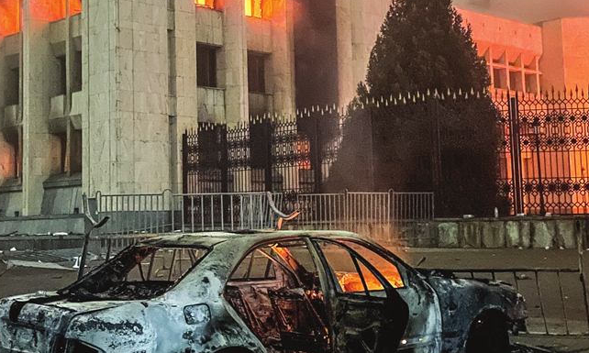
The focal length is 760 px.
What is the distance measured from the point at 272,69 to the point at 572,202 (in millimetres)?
13682

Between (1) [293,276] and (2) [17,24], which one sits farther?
(2) [17,24]

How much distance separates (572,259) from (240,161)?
9863 millimetres

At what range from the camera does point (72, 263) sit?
51.6 ft

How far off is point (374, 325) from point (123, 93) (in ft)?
59.8

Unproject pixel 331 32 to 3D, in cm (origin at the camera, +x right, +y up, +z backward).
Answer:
(141, 558, -2956)

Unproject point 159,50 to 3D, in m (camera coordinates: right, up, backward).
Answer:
(-4.21, 3.92, -23.21)

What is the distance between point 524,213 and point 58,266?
10.8 metres

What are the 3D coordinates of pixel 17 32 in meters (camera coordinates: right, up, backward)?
(-10.93, 5.71, -28.85)

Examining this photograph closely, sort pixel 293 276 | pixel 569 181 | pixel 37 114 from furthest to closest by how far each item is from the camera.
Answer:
1. pixel 37 114
2. pixel 569 181
3. pixel 293 276

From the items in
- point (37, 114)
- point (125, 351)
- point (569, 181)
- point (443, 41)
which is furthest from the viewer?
point (37, 114)

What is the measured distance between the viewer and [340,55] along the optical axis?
2959cm

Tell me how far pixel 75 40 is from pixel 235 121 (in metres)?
6.44

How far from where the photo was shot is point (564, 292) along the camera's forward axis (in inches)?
430

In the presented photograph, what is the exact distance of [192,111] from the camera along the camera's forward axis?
23.7 metres

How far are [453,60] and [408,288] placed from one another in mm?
16084

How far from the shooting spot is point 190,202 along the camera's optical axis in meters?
20.6

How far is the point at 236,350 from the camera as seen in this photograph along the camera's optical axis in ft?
14.9

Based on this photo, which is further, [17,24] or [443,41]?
[17,24]

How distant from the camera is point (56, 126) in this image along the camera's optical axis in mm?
27184

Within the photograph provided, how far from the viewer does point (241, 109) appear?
26.4 m

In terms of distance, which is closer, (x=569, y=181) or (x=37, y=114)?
(x=569, y=181)

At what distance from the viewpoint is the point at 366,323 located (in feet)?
17.0
